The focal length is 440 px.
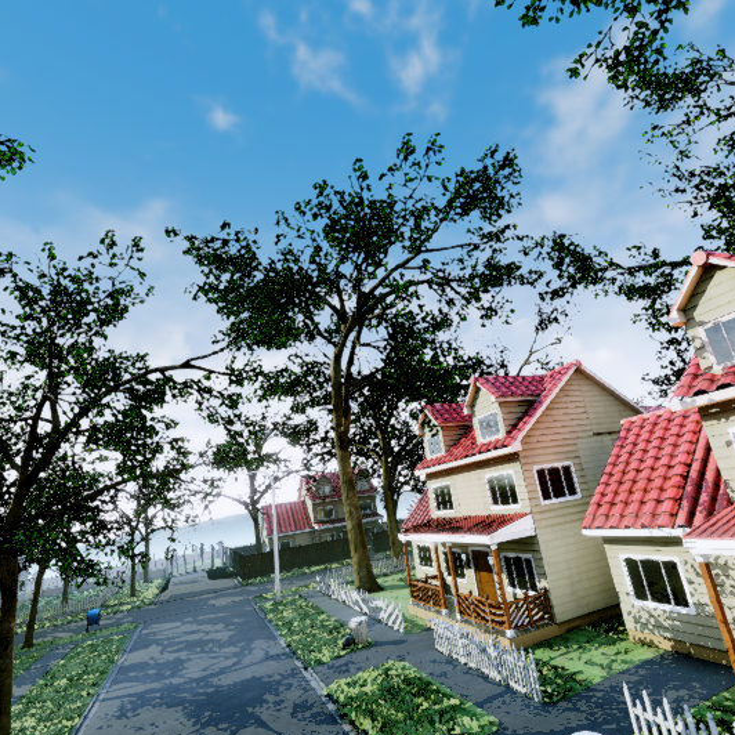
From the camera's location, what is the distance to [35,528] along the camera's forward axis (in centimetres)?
1299

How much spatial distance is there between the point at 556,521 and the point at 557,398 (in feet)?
16.0

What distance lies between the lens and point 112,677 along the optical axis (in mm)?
20092

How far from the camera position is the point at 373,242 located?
23455 mm

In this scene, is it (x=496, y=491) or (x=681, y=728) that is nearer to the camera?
(x=681, y=728)

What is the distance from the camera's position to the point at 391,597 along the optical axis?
2538cm

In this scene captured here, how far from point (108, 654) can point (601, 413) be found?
26457mm

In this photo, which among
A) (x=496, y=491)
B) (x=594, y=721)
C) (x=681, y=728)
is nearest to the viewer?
(x=681, y=728)

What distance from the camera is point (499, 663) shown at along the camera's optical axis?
41.1ft

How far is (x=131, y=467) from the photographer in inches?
642

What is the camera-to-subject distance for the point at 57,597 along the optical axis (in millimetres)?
54103

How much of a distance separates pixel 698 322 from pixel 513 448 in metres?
7.81

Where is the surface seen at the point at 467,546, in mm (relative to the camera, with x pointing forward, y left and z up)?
(20115, -4614, -8003)

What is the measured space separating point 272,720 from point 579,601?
10.5m

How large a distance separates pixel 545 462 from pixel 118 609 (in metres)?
38.6

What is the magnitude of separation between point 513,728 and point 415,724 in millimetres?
2319

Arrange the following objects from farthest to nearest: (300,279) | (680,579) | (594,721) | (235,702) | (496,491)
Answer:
1. (300,279)
2. (496,491)
3. (235,702)
4. (680,579)
5. (594,721)

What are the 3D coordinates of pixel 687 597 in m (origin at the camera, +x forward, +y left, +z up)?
(11.68, -8.65, -6.16)

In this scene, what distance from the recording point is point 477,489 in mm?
19262

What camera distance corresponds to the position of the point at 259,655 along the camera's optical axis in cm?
1952

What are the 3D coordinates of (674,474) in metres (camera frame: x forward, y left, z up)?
(12.48, -9.01, -3.11)

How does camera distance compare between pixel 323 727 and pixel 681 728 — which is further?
pixel 323 727
